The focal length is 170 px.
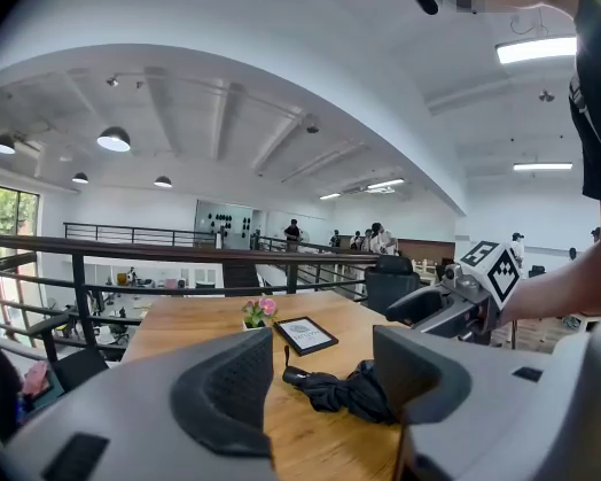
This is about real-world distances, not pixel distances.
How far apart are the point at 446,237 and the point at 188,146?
26.137ft

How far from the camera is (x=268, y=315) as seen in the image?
47.9 centimetres

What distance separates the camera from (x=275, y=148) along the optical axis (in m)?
4.54

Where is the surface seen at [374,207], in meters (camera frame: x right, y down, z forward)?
(2.465, -1.139, 5.418)

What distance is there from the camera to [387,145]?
149.0 cm

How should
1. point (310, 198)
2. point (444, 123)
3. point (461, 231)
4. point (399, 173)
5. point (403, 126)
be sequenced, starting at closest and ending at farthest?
1. point (403, 126)
2. point (444, 123)
3. point (461, 231)
4. point (399, 173)
5. point (310, 198)

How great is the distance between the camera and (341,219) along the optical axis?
20.152ft

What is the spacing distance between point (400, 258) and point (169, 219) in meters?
6.71

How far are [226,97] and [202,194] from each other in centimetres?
358.0

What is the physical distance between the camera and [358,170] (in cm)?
481.4

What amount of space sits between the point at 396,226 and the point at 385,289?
429.2cm

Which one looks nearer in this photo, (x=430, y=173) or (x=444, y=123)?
(x=430, y=173)

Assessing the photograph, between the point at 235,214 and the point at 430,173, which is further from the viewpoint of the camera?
the point at 235,214

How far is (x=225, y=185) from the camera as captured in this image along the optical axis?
226.53 inches

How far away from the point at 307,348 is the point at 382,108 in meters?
2.13

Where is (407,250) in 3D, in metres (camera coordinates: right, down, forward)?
(3.220, 0.305, 4.607)

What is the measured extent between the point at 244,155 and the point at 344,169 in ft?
10.51

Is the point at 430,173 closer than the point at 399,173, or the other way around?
the point at 430,173

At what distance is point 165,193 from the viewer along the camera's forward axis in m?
5.14

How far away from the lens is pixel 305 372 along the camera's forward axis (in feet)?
1.08

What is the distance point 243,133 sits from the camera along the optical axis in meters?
4.08

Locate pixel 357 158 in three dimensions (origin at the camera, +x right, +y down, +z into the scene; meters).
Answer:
(1.476, -2.200, 4.221)

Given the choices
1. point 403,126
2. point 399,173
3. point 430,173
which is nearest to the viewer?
point 403,126
